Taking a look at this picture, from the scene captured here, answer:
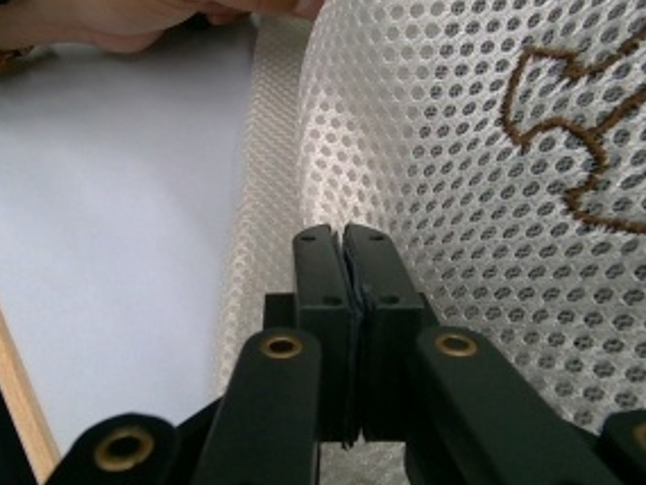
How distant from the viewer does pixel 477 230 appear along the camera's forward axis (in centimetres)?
11.7

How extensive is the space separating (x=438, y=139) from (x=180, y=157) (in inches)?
4.90

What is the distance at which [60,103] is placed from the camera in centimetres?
22.4

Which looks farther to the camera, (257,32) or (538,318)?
(257,32)

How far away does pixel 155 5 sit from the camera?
0.175 m

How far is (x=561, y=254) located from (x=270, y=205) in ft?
0.367

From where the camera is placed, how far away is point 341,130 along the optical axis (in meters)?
0.146

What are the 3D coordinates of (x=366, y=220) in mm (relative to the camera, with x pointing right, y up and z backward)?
(12, 6, -141)

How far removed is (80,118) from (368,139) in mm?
149

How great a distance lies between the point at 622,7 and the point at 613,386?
8.3 centimetres

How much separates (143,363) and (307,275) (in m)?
0.109

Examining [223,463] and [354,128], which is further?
[354,128]

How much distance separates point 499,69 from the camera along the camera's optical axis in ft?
0.386

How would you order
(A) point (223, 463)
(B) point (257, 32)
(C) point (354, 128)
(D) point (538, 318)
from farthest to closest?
1. (B) point (257, 32)
2. (C) point (354, 128)
3. (D) point (538, 318)
4. (A) point (223, 463)

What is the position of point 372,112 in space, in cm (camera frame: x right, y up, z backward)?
(1.4, 3.7, -14.1)

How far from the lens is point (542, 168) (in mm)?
103

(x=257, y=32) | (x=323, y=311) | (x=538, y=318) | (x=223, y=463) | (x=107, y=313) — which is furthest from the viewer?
(x=257, y=32)

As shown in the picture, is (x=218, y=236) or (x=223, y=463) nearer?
(x=223, y=463)

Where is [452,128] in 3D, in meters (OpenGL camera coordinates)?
(0.032, 0.029, -0.126)

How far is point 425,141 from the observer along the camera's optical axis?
0.132 meters

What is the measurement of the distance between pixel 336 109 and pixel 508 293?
2.86 inches

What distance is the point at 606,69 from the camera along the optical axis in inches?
4.52

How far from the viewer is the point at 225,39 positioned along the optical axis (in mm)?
245
